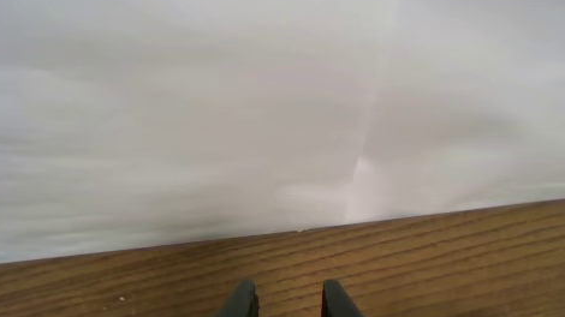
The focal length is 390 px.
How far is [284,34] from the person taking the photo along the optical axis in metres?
0.192

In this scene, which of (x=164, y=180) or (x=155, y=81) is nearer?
(x=155, y=81)

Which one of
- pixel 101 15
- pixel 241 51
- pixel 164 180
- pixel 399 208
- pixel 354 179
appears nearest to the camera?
pixel 101 15

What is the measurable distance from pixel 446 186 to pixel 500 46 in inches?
4.05

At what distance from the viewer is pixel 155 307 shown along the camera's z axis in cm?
22.7

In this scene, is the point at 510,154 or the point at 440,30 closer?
the point at 440,30

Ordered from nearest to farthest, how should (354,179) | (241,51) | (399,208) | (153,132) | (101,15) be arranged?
1. (101,15)
2. (241,51)
3. (153,132)
4. (354,179)
5. (399,208)

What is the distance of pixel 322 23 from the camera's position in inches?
7.53

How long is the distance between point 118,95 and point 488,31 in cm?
19.8

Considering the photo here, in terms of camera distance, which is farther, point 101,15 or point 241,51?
point 241,51

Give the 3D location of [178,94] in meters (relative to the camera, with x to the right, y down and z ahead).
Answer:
(-0.054, -0.033, 0.202)

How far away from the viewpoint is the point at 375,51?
0.205m

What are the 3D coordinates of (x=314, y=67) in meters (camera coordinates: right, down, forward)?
(0.017, -0.048, 0.205)

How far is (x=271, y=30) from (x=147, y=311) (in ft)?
0.563

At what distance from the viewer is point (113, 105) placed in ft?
0.658

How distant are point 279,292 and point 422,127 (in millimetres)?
134

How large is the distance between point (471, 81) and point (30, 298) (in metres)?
0.291

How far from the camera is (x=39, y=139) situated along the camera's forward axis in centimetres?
20.6

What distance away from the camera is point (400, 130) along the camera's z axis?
0.239 m

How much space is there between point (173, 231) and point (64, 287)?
0.236 ft

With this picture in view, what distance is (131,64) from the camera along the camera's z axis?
18.9cm

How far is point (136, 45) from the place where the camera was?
184 millimetres

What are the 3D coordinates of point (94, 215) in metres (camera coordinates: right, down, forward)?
(-0.117, 0.035, 0.242)
